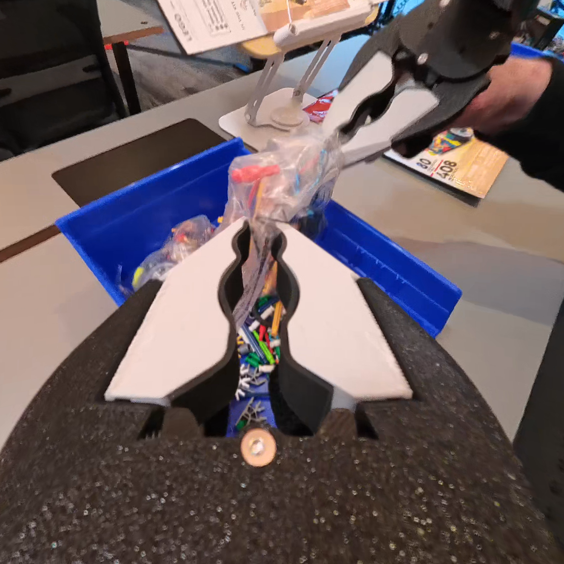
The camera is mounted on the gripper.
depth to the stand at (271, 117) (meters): 0.532
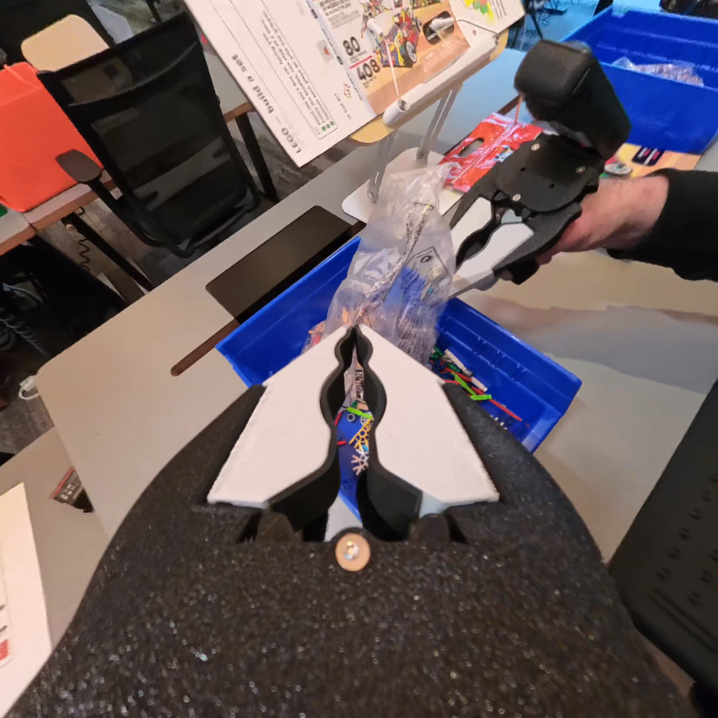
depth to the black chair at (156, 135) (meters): 0.985
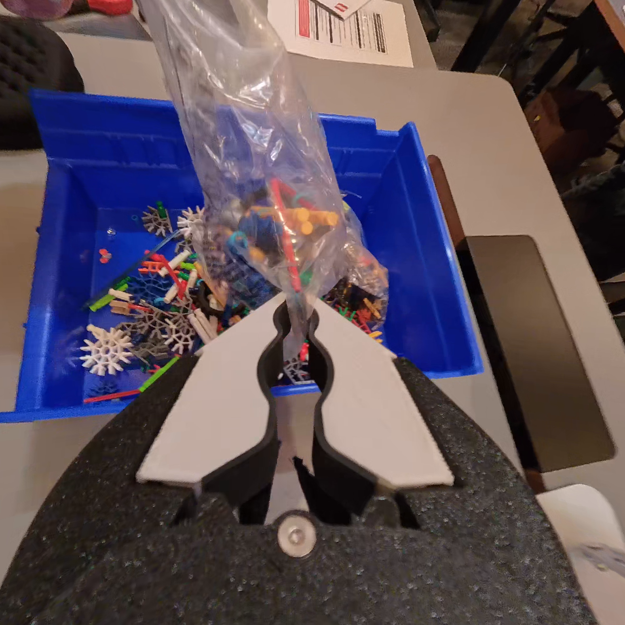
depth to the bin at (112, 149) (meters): 0.255
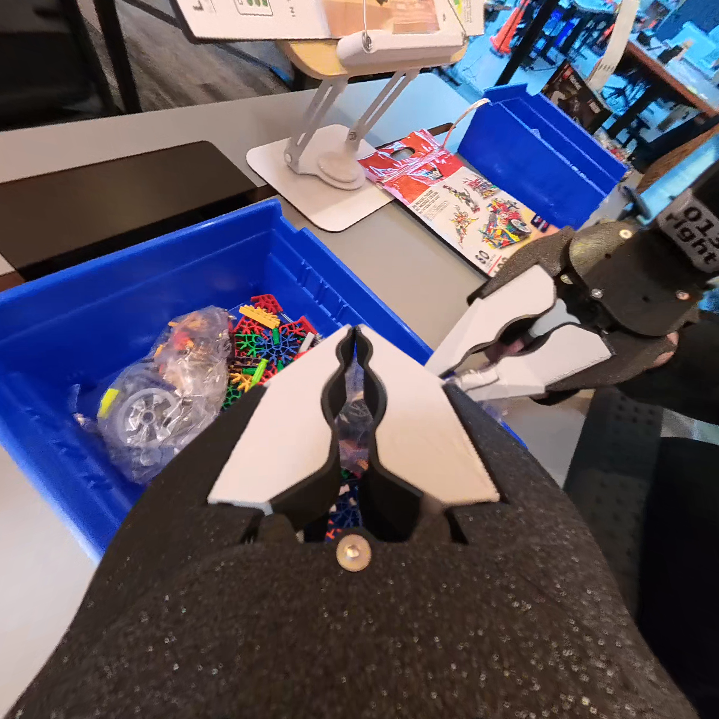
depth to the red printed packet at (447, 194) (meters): 0.505
